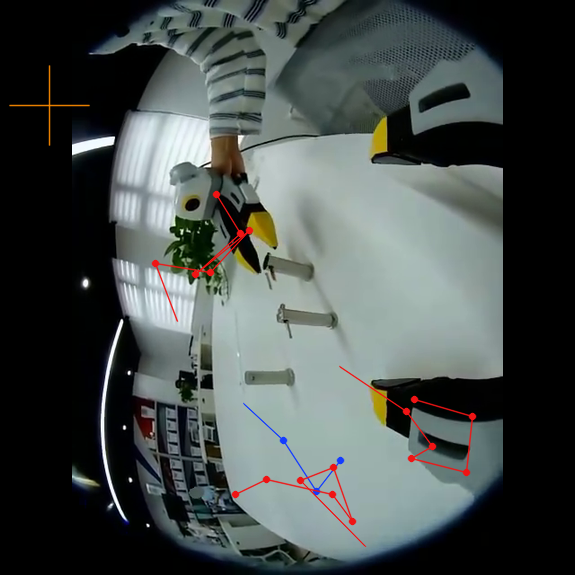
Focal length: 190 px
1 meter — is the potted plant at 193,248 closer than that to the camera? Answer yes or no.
yes
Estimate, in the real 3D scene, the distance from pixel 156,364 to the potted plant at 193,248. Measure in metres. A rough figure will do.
5.38 meters
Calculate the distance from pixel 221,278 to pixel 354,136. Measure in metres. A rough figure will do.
0.70 meters
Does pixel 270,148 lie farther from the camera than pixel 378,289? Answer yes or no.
yes
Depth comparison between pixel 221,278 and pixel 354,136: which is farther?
pixel 221,278
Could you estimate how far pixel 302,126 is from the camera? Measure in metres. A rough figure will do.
1.85 meters
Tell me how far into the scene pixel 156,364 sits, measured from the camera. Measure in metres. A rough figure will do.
3.96 meters
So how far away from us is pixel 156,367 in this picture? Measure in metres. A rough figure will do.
3.86 meters
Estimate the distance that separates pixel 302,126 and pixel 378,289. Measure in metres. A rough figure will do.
2.50 meters
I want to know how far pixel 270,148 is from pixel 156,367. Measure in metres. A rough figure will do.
5.81 meters
